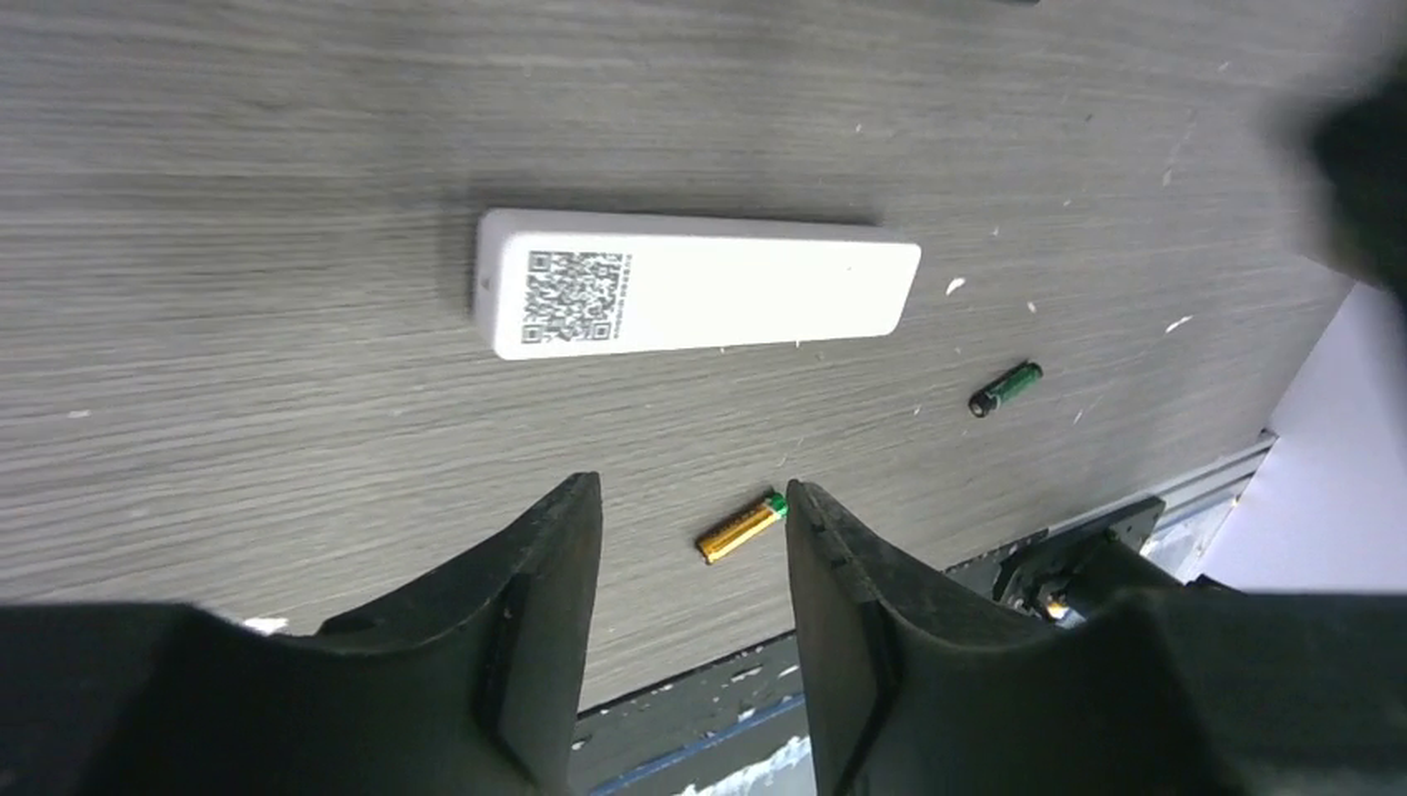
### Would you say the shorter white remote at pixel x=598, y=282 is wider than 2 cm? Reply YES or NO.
YES

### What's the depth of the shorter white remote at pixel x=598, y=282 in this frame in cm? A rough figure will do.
19

